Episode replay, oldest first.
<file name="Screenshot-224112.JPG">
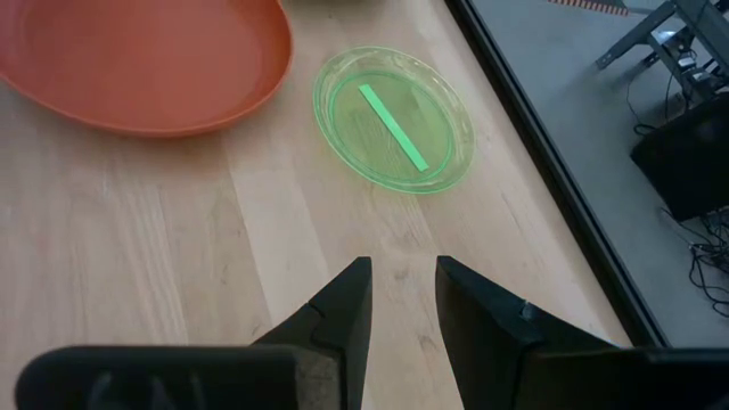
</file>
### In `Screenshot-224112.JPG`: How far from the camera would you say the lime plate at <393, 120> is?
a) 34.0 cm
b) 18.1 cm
a

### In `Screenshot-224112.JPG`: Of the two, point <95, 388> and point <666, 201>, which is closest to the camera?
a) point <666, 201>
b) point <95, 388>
b

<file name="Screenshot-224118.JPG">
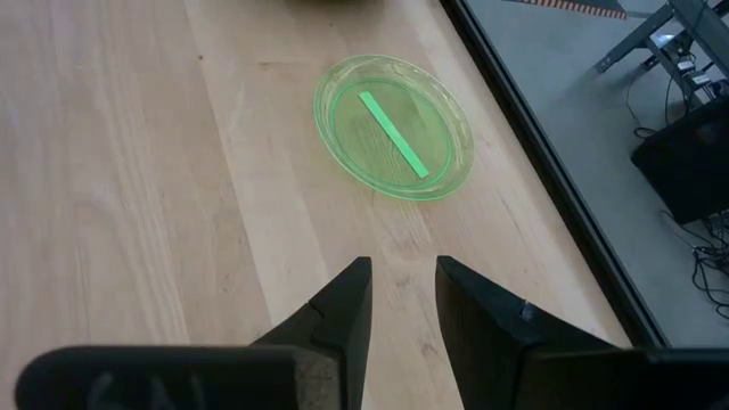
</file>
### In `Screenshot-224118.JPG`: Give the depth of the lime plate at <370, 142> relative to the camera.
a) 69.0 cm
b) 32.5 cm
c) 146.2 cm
b

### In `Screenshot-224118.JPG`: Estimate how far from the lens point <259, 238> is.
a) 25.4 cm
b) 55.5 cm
a

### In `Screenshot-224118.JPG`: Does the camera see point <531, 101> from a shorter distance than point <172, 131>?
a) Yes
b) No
b

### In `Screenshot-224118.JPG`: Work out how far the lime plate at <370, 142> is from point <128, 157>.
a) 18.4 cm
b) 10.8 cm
a

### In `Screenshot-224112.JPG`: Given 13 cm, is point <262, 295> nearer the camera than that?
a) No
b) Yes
a

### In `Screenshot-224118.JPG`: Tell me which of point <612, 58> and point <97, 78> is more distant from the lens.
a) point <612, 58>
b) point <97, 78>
a

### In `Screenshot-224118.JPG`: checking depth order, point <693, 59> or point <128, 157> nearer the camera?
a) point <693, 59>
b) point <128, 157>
b

